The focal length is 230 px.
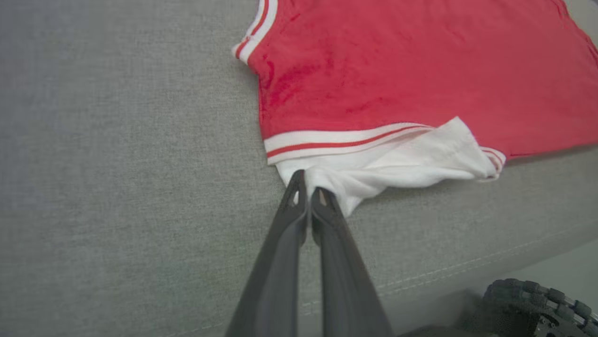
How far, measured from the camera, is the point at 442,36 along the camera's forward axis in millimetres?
208

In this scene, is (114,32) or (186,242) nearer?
(186,242)

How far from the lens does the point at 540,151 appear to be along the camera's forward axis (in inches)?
7.65

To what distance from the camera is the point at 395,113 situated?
0.172 metres

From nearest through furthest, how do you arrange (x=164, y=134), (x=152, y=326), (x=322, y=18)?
(x=152, y=326) → (x=164, y=134) → (x=322, y=18)

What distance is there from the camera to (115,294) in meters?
0.123

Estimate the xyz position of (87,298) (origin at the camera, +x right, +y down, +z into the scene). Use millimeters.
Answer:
(-114, 71, 120)

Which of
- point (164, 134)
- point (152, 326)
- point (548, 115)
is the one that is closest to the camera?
point (152, 326)

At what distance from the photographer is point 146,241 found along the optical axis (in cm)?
13.0

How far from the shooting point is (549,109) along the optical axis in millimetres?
205

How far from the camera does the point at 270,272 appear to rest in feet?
0.203

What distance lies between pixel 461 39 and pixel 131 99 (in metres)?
0.288

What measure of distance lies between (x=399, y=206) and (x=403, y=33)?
15.4 cm

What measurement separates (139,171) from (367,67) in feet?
0.585

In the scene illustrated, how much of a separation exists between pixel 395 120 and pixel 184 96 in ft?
0.496

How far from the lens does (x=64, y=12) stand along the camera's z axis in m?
0.162

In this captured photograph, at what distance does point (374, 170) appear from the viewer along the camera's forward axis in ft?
0.453

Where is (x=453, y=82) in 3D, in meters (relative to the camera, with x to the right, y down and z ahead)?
(0.135, -0.076, 0.194)

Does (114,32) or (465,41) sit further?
(465,41)

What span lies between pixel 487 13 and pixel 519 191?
0.636 feet

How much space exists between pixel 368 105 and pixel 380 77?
0.030m

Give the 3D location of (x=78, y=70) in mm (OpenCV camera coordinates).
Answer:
(-152, -67, 148)

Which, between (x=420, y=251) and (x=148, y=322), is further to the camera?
(x=420, y=251)
